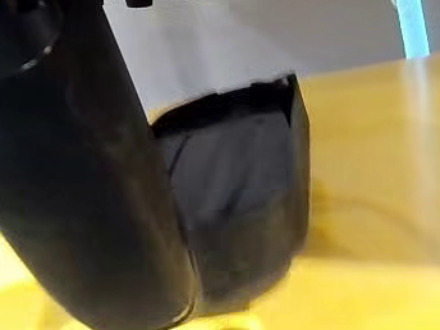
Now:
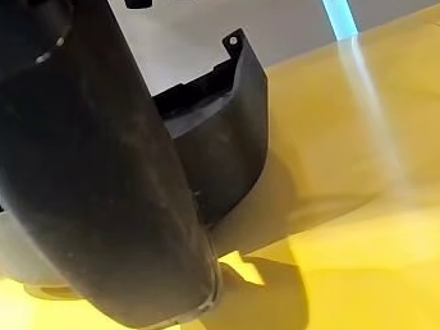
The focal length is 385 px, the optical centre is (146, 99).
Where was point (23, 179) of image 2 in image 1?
on the gripper
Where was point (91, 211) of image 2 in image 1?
on the gripper
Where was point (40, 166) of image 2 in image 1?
on the gripper
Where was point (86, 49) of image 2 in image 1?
on the gripper
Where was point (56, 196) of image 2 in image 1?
on the gripper
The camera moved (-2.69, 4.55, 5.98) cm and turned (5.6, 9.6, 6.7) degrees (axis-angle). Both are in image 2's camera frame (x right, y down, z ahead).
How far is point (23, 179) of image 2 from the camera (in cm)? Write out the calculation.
Match in image 1: it moves with the camera, so can't triangulate
Depth ≈ 6.4 cm
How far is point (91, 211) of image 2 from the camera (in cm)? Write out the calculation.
Match in image 1: it moves with the camera, so can't triangulate
Depth ≈ 6.8 cm
